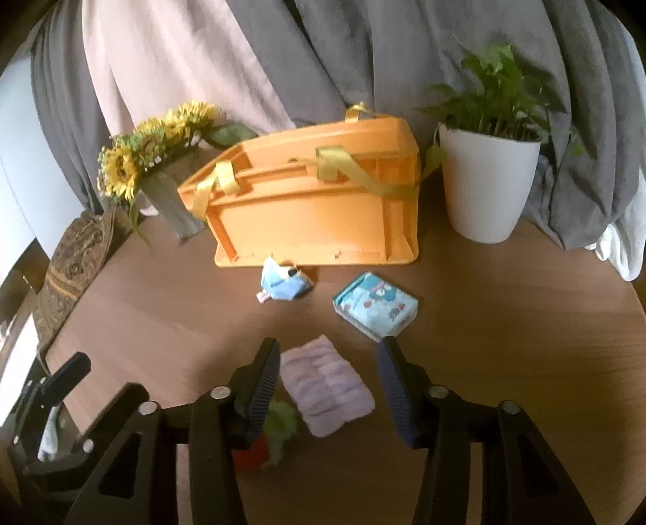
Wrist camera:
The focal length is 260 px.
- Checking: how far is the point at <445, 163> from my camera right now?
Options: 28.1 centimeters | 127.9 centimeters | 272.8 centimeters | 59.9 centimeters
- 28.1 centimeters
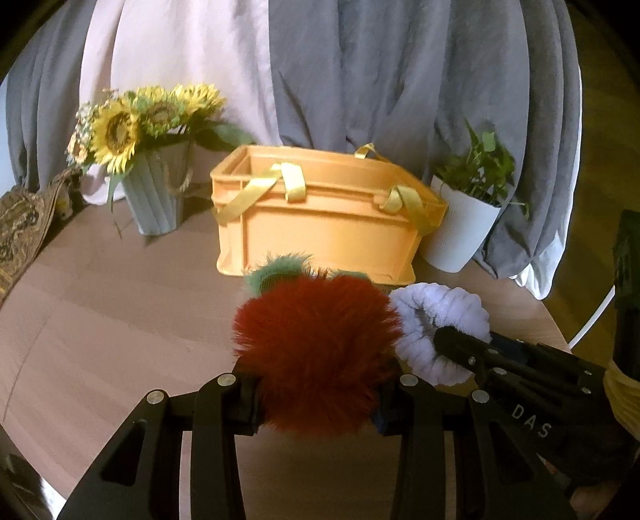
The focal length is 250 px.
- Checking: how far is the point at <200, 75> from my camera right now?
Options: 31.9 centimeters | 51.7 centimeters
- 31.9 centimeters
